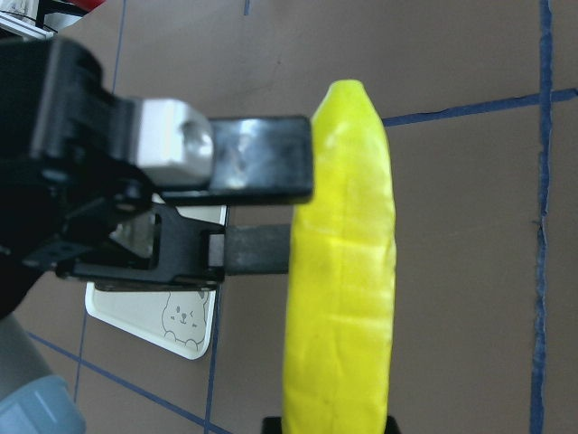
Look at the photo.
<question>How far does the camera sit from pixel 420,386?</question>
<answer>40.0 centimeters</answer>
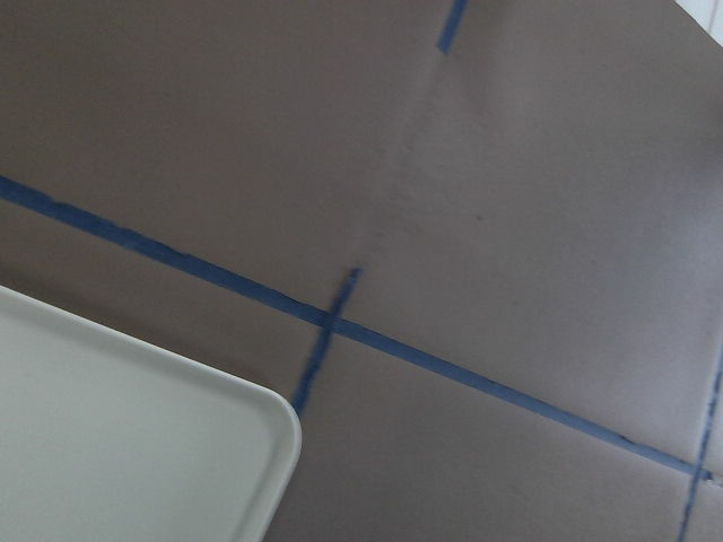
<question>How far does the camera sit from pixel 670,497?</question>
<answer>42.9 centimeters</answer>
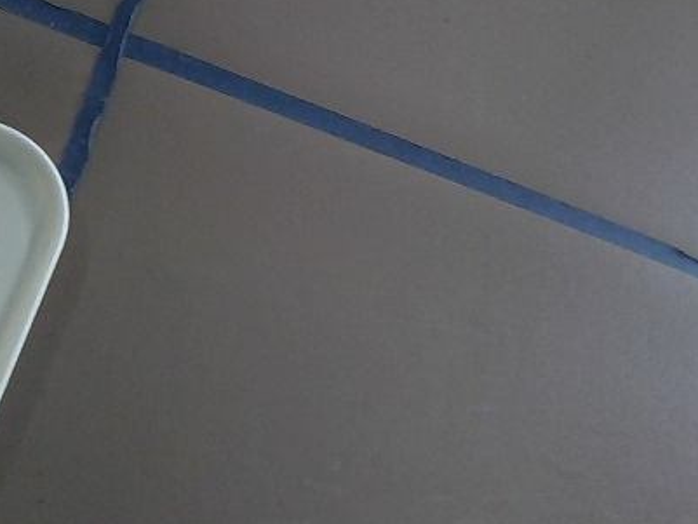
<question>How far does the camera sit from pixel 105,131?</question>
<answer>30.6 centimeters</answer>
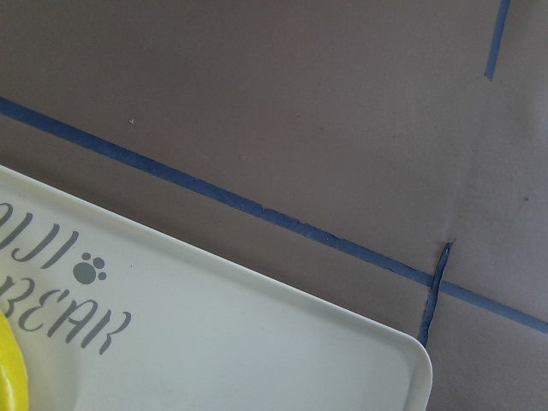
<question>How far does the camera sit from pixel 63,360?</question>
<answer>24.3 centimeters</answer>
